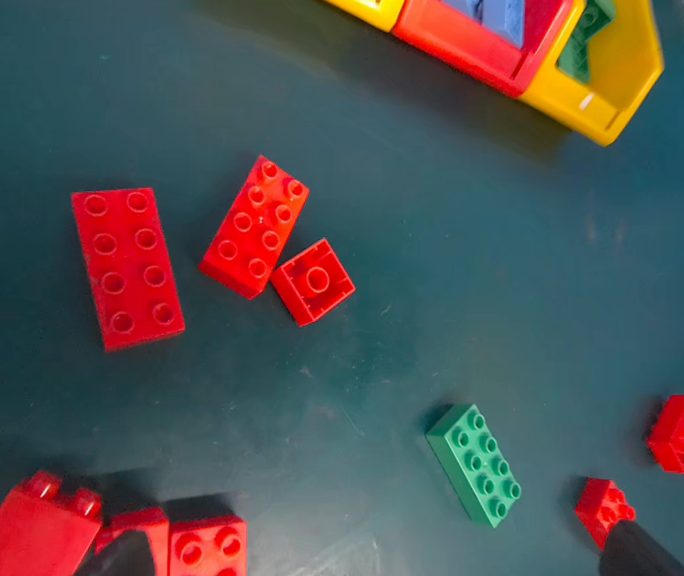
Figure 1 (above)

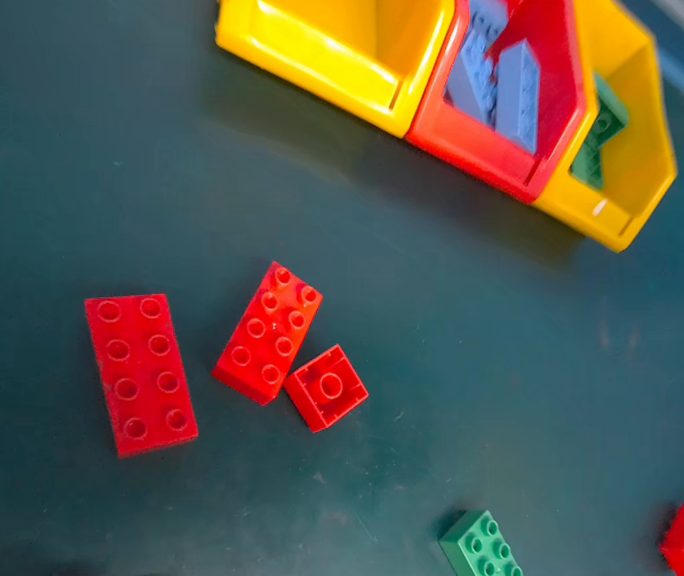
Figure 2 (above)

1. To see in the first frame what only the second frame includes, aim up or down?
up
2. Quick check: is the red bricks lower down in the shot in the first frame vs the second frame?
no
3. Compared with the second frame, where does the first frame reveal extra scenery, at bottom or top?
bottom
